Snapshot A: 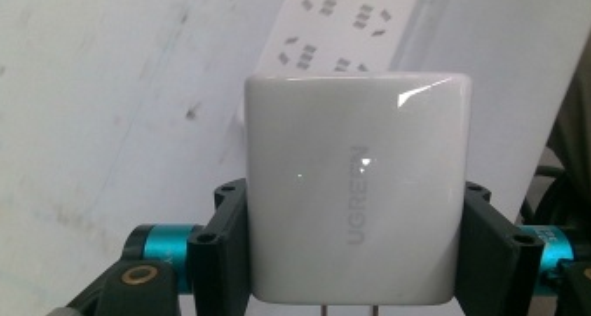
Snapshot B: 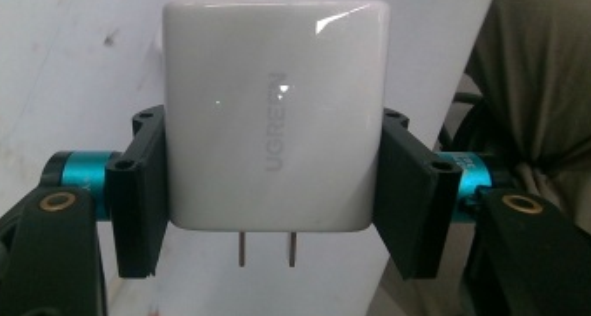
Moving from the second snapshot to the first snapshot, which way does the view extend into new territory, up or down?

up

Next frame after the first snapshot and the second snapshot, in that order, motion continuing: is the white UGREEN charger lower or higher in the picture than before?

higher

